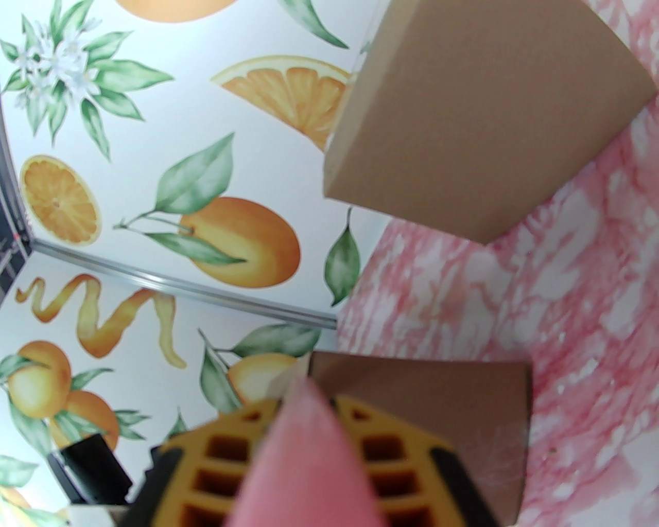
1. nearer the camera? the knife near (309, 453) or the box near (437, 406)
The knife.
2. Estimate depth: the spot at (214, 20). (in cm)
About 40.7 cm.
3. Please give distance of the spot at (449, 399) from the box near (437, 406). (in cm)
About 1.0 cm.
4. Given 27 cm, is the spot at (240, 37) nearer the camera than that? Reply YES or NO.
NO.
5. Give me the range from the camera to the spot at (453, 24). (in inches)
About 4.9 in.
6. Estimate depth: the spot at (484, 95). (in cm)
About 15.6 cm.
